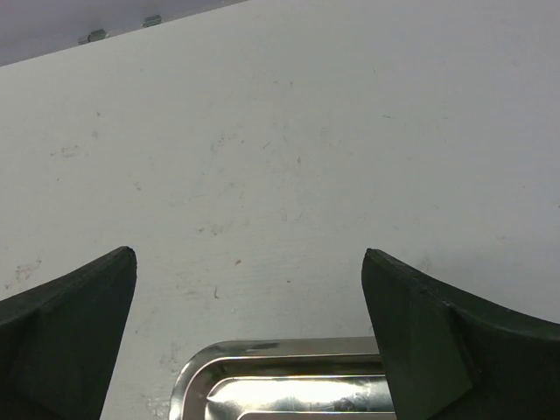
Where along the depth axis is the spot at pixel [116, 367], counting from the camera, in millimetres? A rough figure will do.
262
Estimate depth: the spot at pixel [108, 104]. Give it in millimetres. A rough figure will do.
429
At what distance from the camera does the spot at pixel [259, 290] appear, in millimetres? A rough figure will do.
273
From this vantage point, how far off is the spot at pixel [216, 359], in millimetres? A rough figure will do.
244
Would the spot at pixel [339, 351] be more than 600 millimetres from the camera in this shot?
No.
